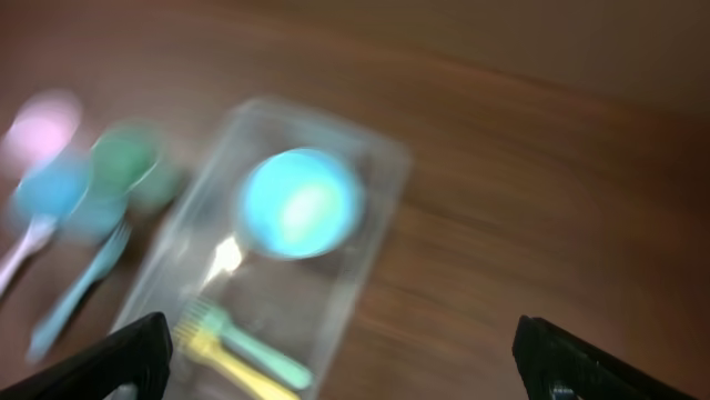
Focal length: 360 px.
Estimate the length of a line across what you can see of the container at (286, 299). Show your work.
True size ≈ 28.6 cm
Opposite edges: (232, 320), (319, 111)
Size in pixels = √((319 − 232)² + (320 − 111)²) = 226 px
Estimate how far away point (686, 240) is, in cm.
42.7
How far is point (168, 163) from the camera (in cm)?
47.4
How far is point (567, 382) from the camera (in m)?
0.075
